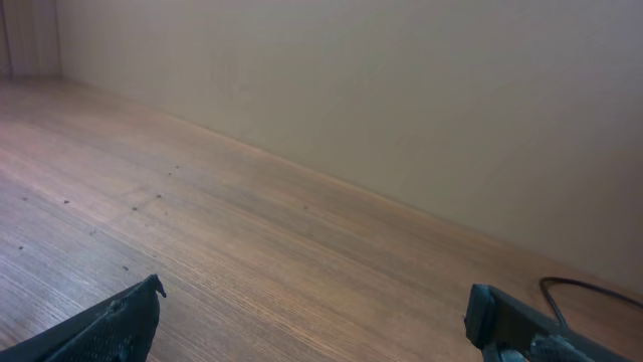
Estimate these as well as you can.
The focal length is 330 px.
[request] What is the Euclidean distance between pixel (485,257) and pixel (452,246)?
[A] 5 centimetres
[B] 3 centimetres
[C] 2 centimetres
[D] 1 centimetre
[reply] [A]
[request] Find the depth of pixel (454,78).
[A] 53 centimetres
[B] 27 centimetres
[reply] [A]
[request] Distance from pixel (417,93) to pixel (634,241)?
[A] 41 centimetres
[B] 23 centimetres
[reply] [A]
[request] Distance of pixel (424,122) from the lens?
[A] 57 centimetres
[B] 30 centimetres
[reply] [A]
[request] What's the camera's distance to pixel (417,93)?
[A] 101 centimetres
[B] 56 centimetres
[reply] [B]
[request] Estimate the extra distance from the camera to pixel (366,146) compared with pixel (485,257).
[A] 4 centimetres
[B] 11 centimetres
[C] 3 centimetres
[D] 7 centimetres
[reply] [B]
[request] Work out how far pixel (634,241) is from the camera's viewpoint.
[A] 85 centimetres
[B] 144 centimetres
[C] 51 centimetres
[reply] [C]
